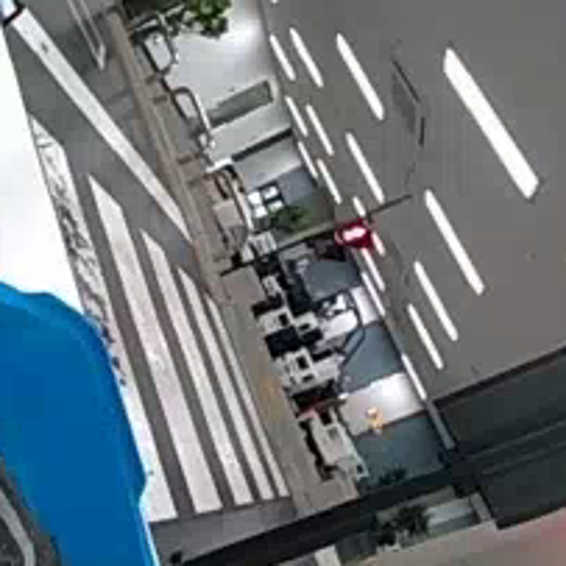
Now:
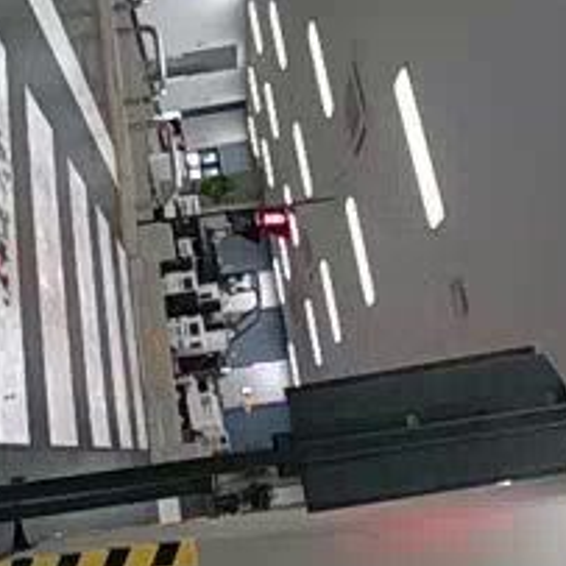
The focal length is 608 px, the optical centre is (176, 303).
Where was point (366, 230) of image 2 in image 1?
[453, 218]
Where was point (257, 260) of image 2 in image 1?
[347, 279]
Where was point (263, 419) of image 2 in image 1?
[396, 438]
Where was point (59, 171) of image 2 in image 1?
[136, 242]
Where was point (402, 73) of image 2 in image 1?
[449, 54]
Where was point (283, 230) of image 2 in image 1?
[365, 241]
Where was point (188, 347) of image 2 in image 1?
[300, 382]
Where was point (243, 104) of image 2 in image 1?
[290, 132]
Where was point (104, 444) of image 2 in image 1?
[246, 500]
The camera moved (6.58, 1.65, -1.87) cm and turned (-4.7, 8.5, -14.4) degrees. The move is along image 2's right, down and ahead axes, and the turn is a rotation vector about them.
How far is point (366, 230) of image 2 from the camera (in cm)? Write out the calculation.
Same point in image 1: (453, 218)
Lens distortion: small
With the camera's turn undone = (453, 218) rotated by (4.7, -8.5, 14.4) degrees = (371, 231)
Disparity in x = 371 - 366 = 5 px, too small to triangulate
Estimated depth ≈ 645.9 cm
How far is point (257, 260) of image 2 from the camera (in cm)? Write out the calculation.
Same point in image 1: (347, 279)
Lens distortion: small
With the camera's turn undone = (347, 279) rotated by (4.7, -8.5, 14.4) degrees = (261, 262)
Disparity in x = 261 - 257 = 4 px, too small to triangulate
Estimated depth ≈ 874.1 cm
